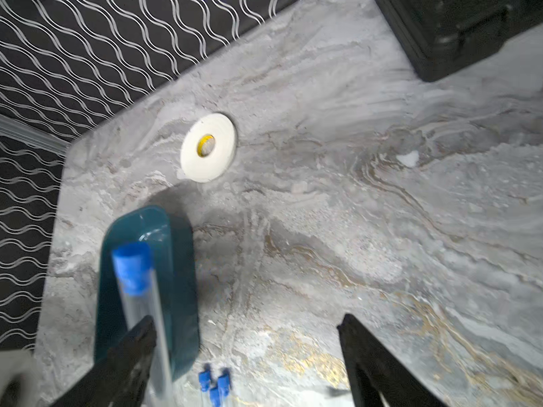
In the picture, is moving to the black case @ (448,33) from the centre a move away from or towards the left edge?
away from
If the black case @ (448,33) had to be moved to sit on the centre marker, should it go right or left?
left
